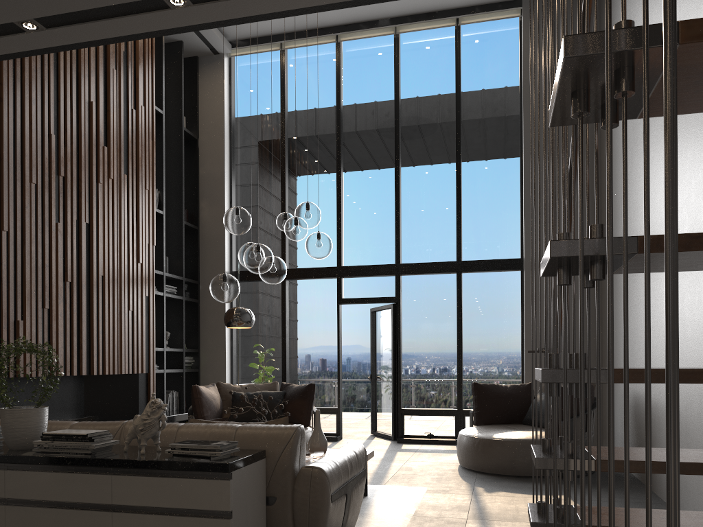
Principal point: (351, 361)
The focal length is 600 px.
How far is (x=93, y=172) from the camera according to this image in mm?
6413

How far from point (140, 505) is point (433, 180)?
6965 mm

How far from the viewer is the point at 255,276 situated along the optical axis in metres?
9.02

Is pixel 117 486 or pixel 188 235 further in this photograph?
pixel 188 235

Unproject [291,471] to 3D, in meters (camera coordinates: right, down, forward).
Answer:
(-0.29, 0.53, 2.92)

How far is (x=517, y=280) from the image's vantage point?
8199mm

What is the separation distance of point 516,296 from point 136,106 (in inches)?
213

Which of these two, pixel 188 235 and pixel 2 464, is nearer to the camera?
pixel 2 464

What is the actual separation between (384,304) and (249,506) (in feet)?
78.9

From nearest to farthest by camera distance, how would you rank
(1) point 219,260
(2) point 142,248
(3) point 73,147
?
(3) point 73,147 → (2) point 142,248 → (1) point 219,260

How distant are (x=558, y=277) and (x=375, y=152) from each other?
8.08 metres

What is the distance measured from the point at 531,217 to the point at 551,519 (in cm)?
114

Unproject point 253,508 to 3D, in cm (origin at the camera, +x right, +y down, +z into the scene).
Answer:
(-45, 68, 278)

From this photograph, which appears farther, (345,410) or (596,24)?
(345,410)

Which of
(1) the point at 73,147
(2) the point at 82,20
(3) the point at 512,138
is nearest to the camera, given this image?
(2) the point at 82,20

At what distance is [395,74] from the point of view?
850cm

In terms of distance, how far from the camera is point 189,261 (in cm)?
905

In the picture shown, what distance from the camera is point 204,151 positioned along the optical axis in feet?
29.6

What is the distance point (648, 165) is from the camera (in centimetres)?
70

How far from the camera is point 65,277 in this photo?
19.8 ft

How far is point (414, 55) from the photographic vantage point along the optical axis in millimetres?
8546

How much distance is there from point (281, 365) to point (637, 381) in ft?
26.2

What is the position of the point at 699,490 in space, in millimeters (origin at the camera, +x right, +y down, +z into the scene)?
(2286, 851, 3943)
